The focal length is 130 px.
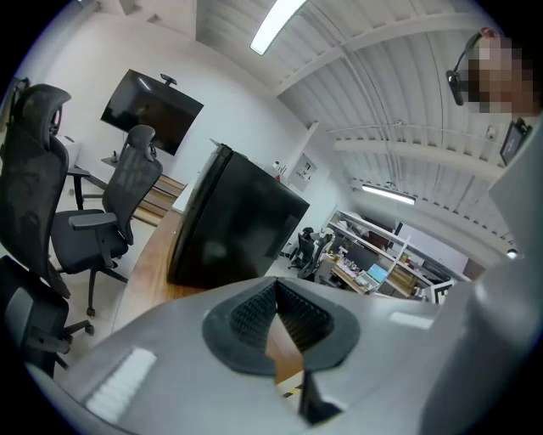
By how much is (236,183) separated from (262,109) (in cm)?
212.6

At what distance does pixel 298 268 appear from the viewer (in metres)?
2.703

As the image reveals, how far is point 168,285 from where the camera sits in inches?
12.85

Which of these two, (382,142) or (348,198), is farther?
(348,198)

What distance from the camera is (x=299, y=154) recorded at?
2095 mm

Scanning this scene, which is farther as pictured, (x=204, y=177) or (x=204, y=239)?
(x=204, y=239)

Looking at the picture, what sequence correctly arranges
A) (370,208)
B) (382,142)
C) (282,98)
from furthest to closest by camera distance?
(370,208)
(282,98)
(382,142)

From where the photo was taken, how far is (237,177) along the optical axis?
322 mm

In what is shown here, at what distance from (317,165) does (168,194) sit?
2572 millimetres

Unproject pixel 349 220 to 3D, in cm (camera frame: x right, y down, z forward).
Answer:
(218.2, 15.2, 336.6)

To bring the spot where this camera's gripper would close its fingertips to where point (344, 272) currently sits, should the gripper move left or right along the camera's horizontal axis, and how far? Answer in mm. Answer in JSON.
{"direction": "right", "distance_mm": 1121}

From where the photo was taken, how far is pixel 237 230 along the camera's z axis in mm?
382

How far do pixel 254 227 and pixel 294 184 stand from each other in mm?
2009

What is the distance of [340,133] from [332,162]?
0.627 m

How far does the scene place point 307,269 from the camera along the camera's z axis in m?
1.612

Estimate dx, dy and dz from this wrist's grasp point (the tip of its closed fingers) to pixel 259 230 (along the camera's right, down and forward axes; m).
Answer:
(-0.056, -0.002, 0.309)

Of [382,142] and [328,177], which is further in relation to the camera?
[328,177]

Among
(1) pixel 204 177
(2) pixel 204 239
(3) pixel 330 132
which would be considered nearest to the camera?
(1) pixel 204 177

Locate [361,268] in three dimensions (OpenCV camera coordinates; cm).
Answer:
(163.1, 99.8, 200.6)

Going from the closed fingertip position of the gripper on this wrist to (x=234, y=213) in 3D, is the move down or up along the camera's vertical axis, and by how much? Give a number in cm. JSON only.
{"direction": "up", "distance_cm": 5.8}

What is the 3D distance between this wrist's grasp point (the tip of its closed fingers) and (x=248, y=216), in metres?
0.287

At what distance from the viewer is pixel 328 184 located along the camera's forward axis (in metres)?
2.901

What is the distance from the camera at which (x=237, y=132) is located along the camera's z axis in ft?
5.547

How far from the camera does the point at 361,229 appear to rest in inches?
142.23

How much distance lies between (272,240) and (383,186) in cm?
357.9

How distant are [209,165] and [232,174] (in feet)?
0.213

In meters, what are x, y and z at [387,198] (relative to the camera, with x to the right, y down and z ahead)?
(3.074, -0.456, 2.797)
